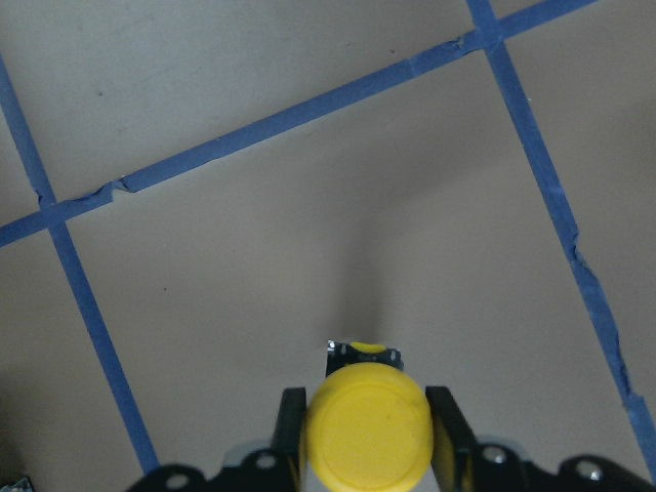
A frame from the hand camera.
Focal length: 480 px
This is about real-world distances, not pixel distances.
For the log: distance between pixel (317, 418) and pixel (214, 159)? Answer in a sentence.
Taking depth into account, pixel (317, 418) and pixel (214, 159) are 14.8 centimetres apart.

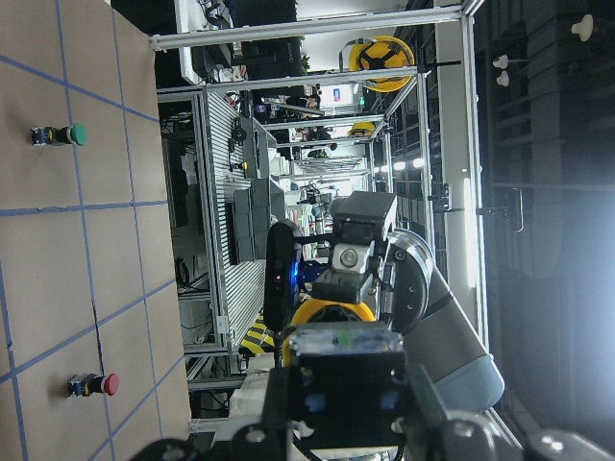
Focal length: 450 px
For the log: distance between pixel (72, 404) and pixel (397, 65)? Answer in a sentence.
Taking depth into account, pixel (72, 404) and pixel (397, 65) are 183.6 centimetres apart.

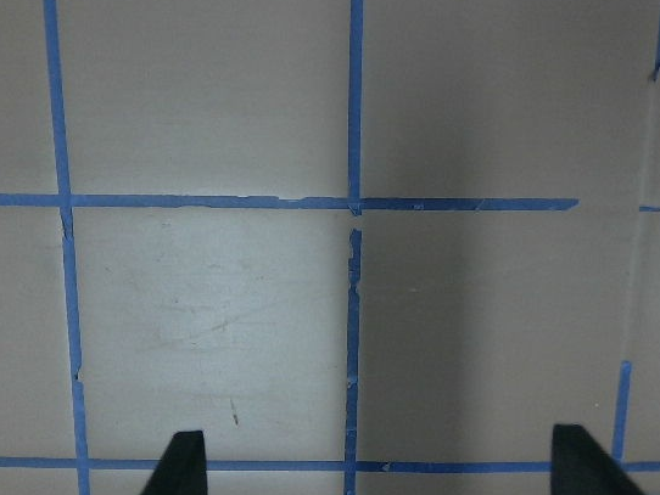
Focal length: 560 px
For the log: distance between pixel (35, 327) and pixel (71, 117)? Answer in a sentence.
Taking depth into account, pixel (35, 327) and pixel (71, 117) are 18.4 centimetres apart.

